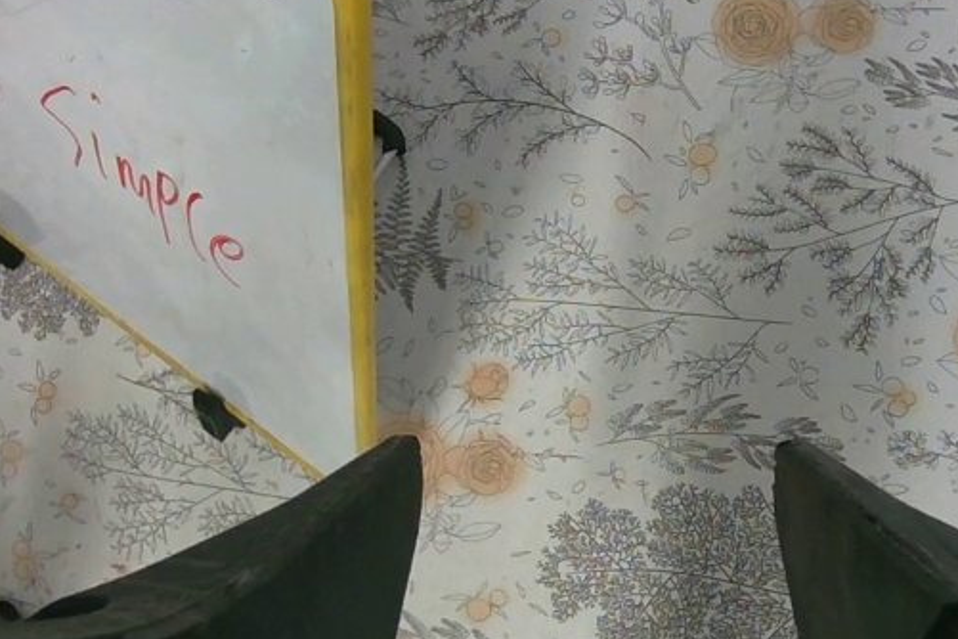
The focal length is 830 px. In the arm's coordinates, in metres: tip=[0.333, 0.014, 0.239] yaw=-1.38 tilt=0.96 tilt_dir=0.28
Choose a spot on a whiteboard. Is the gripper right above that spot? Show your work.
Whiteboard: pixel (129, 111)
Going straight down, the gripper lands at: (668, 424)
Error right in the image ≈ -0.149 m
Error up in the image ≈ 0.094 m
Image right, in the arm's axes = (cos(yaw), sin(yaw)) = (cos(-1.38), sin(-1.38)) = (0.190, -0.982)
Image up, in the arm's axes = (-sin(yaw), cos(yaw)) = (0.982, 0.190)
Move = error right · image right + error up · image up = -0.149 · (0.190, -0.982) + 0.094 · (0.982, 0.190) = (0.064, 0.164) m
Goal = tip + move = (0.333, 0.014) + (0.064, 0.164) = (0.397, 0.178) m
Distance to move = √(0.064² + 0.164²) = 0.176 m
Lined up (within 0.02 m)? 0.176 ≥ 0.02, so no
